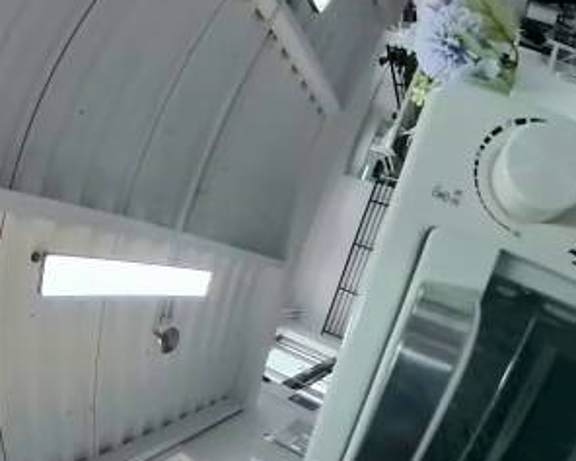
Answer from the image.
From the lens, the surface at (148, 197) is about 2.11 meters away.
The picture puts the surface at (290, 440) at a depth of 2.25 meters.
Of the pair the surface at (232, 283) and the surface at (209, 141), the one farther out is the surface at (232, 283).
